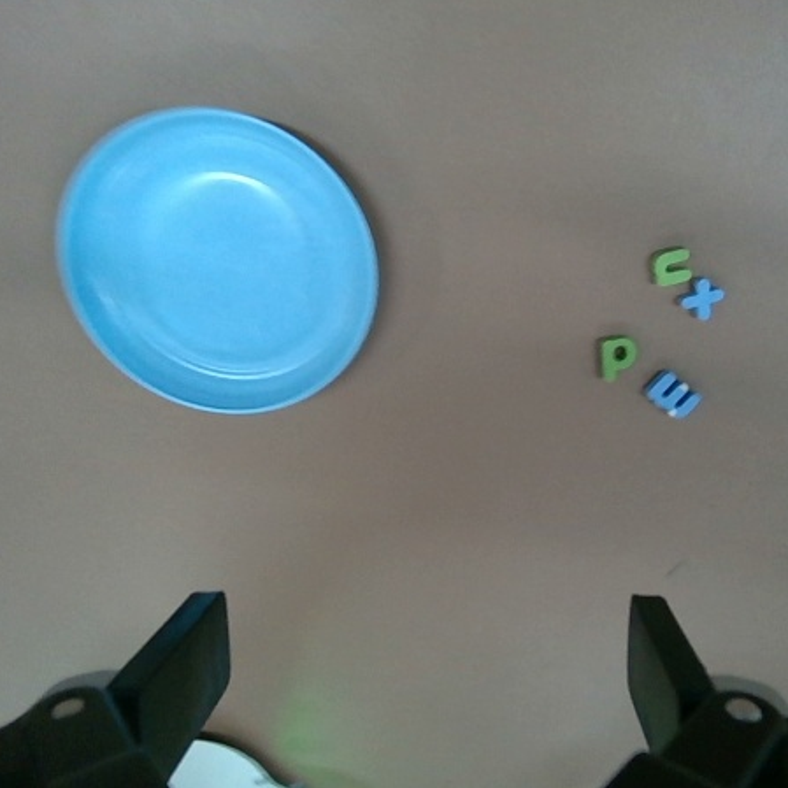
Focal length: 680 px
The real width of the blue plate at pixel column 222, row 272 is roughly 7.8 inches.
The image puts the small green letter at pixel column 618, row 351 at a depth of 19.5 inches.
